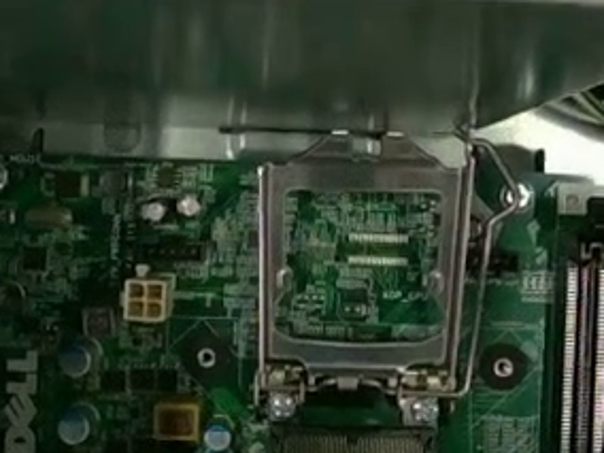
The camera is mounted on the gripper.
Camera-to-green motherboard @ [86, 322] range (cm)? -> 20.9 cm.
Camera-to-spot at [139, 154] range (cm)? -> 21.8 cm.
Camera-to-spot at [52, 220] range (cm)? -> 21.2 cm.
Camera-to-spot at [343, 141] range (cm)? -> 18.4 cm.
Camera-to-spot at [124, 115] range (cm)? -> 19.8 cm.
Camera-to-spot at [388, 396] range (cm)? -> 21.4 cm.
